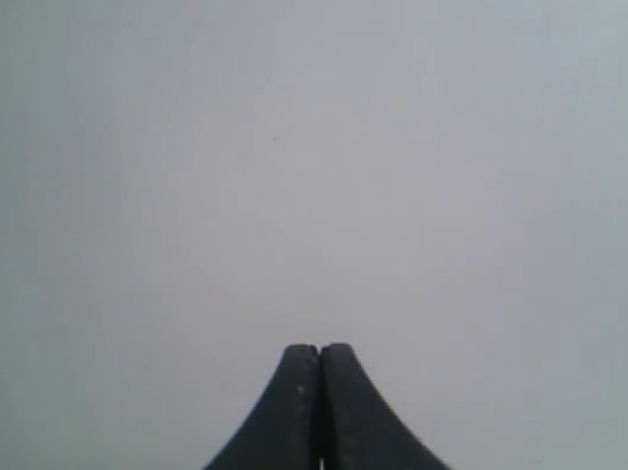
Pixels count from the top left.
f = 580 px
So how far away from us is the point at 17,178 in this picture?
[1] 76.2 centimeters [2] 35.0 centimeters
1
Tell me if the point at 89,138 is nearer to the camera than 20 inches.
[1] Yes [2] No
2
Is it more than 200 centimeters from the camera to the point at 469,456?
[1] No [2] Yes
1
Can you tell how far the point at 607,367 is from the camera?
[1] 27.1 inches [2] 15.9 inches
1
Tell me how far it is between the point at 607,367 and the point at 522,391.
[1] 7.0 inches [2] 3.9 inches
2
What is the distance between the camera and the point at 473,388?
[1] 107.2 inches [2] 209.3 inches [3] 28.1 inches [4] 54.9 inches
3
